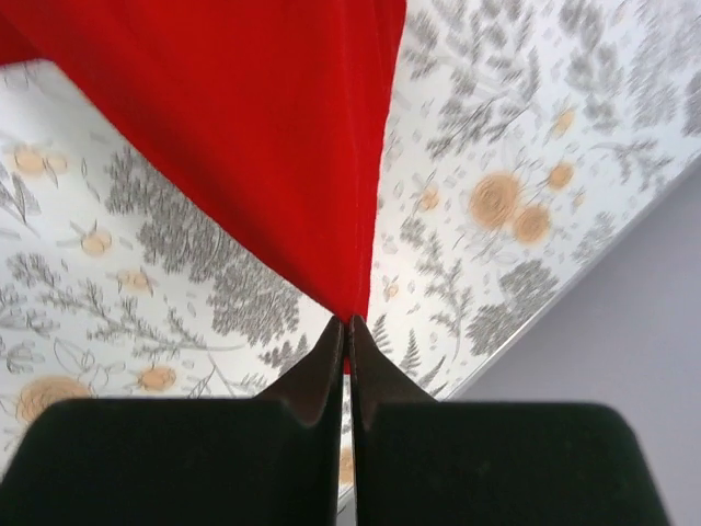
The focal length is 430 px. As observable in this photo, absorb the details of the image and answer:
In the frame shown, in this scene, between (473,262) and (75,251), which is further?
(473,262)

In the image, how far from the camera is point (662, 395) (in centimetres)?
30.6

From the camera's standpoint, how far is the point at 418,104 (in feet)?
0.824

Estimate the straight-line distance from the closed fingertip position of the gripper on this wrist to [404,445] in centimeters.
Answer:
11.8

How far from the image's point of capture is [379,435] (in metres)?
0.033

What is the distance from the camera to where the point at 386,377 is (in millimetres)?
90

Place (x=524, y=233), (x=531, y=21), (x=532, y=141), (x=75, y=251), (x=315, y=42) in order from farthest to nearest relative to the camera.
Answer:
(x=524, y=233) → (x=532, y=141) → (x=531, y=21) → (x=75, y=251) → (x=315, y=42)

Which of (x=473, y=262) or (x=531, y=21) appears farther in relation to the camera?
(x=473, y=262)

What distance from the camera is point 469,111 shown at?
263 millimetres

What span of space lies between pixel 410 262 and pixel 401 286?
0.060ft

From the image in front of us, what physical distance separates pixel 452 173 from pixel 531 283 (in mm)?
123

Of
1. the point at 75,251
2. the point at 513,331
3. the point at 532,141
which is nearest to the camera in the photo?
the point at 75,251

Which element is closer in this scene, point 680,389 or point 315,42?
point 315,42

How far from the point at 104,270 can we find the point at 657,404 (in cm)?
37.3

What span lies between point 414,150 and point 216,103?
0.398 feet

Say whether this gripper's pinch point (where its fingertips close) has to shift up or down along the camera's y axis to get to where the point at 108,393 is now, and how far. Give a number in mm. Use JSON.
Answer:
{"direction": "down", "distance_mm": 58}

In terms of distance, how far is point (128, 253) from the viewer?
0.231m

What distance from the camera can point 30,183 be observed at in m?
0.203

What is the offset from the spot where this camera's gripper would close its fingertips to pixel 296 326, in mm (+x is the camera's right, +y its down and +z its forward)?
(-35, 19, 135)

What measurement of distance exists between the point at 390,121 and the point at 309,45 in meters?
0.073

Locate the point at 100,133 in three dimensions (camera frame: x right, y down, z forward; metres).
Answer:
(-0.121, -0.065, 0.205)

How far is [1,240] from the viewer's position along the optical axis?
209 millimetres

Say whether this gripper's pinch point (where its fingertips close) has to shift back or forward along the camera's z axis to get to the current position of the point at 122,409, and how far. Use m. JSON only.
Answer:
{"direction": "back", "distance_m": 0.116}

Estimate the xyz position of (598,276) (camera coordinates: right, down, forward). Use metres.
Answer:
(0.214, 0.008, 0.369)

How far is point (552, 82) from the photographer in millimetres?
275

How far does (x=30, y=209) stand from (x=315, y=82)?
0.152 m

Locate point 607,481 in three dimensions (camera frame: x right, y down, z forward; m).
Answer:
(0.018, 0.015, 0.030)
